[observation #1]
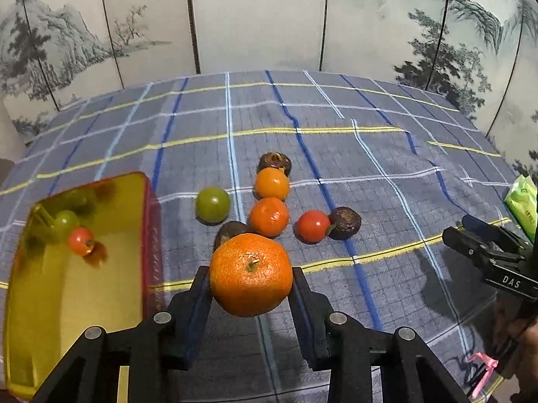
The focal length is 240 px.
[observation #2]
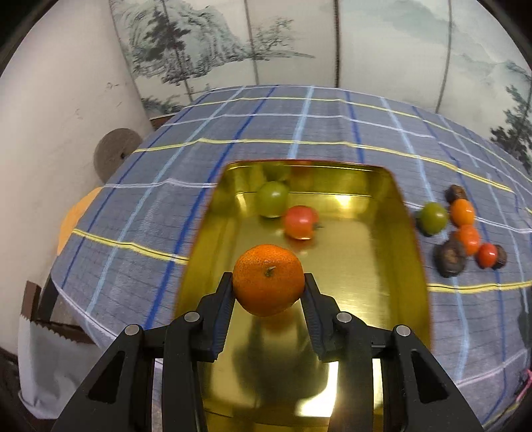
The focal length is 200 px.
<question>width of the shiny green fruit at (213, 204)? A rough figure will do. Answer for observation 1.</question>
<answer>roughly 4 centimetres</answer>
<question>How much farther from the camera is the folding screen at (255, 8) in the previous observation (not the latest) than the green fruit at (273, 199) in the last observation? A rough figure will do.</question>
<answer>42 centimetres</answer>
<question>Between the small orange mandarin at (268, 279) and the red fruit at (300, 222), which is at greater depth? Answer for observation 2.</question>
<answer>the red fruit</answer>
